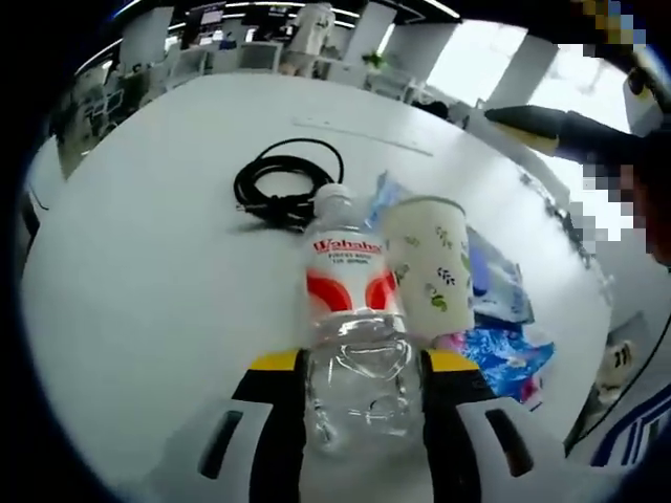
| distant one of point x=472, y=94, point x=319, y=389 | point x=472, y=94 |
| distance between point x=250, y=208 and point x=389, y=96 | 330.1 centimetres |
| farther item, point x=250, y=208 vs point x=389, y=96 | point x=389, y=96 |
| point-to-point distance point x=214, y=244–point x=472, y=94 | 377.4 centimetres |
| point x=513, y=282 → point x=311, y=381 length | 24.8 centimetres |
| distance from camera to point x=214, y=244 | 14.9 centimetres |
| deeper object, point x=513, y=282 vs point x=311, y=381 | point x=513, y=282 |
